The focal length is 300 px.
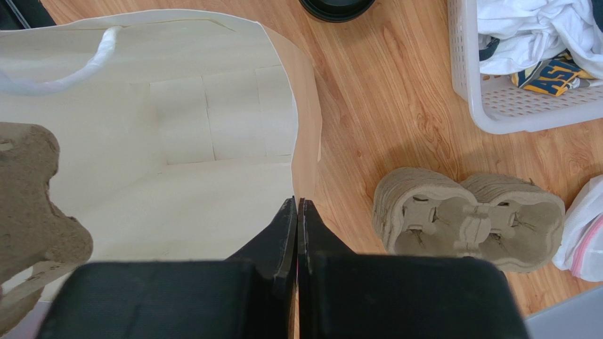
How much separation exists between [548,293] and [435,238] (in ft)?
1.022

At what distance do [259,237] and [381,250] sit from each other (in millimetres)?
421

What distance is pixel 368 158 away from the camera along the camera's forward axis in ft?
1.419

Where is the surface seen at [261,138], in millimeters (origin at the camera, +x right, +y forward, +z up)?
(-47, 396, 39)

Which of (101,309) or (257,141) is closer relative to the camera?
(101,309)

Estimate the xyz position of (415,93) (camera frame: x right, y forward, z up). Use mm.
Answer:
(161, 412, 101)

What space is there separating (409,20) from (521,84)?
166 millimetres

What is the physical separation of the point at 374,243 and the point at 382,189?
12.8cm

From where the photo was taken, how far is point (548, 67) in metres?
0.367

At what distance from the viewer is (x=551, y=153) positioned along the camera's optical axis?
44.9 centimetres

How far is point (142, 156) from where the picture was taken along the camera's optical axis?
34.9cm

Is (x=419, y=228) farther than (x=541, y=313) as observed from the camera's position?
No

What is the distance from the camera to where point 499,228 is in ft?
1.318

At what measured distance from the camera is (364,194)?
44.7 cm

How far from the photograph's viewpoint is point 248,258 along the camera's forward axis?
77mm

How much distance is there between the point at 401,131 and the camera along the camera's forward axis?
16.73 inches

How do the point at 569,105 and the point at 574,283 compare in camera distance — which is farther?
the point at 574,283

